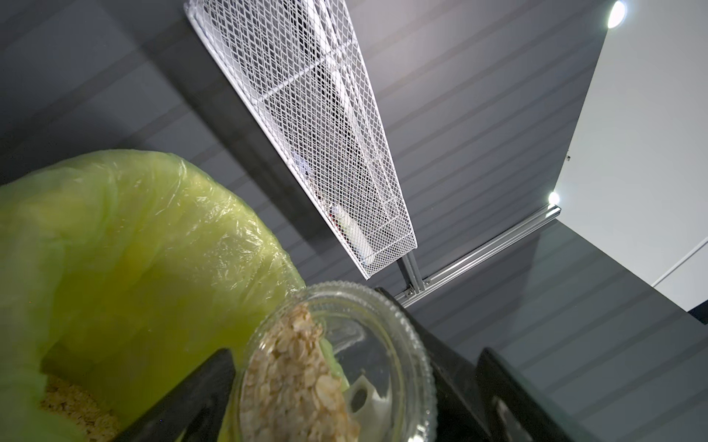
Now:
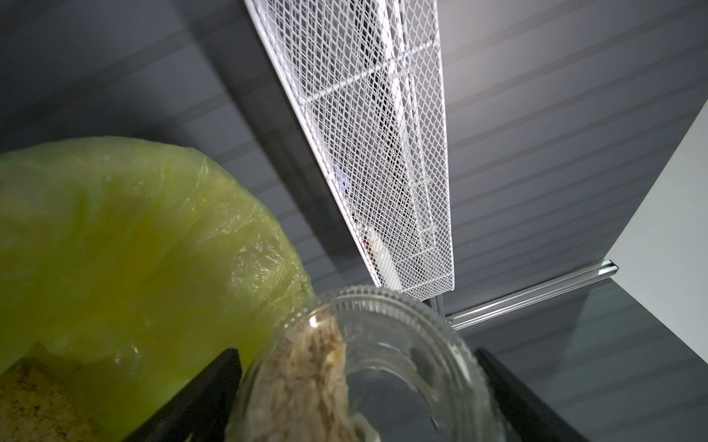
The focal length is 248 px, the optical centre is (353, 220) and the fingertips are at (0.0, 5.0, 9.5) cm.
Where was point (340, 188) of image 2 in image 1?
[300, 170]
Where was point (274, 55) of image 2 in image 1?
[224, 67]
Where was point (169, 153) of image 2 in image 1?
[155, 158]
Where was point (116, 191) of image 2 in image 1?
[124, 189]
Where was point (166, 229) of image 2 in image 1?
[159, 222]
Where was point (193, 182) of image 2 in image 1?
[176, 180]
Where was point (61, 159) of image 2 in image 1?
[88, 166]
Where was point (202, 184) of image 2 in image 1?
[183, 181]
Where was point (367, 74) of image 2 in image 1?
[309, 70]
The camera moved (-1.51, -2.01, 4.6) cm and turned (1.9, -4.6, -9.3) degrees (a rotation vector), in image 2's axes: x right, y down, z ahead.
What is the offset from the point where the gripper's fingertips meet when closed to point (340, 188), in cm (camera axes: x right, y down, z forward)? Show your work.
Match in image 1: (300, 170)
Lens distortion: small, but non-square pixels can throw off triangulation
Depth ≈ 22.1 cm
Right of the camera ≈ -1.2 cm
Down from the camera ≈ -2.7 cm
Offset = (right, down, depth) - fingertips = (-1.2, -2.7, 22.1) - (0.0, 5.0, 9.5) = (-1.2, -7.7, 12.6) cm
Would the fingertips close on that exact spot? no
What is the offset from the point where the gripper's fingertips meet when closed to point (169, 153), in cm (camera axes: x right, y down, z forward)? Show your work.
Match in image 1: (155, 158)
Lens distortion: small
Corrected for the turn = (155, 158) rotated by (-1.9, 4.6, 9.3) degrees = (198, 142)
Shift in x = 198 - 169 = 29 px
Pixels from centre = 198 - 353 = -155 px
Depth = (focal length · move right - pixels from centre · move ahead) / shift = (248 · (-1.51) - (-155) · 4.6) / 29 = (-374.48 - (-713)) / 29 = 338.52 / 29 = 11.7 cm
Right of the camera ≈ -8.7 cm
Down from the camera ≈ -3.0 cm
Offset = (right, down, depth) - fingertips = (-8.7, -3.0, 11.7) - (0.0, 5.0, 9.5) = (-8.7, -8.0, 2.2) cm
Would the fingertips close on that exact spot? no
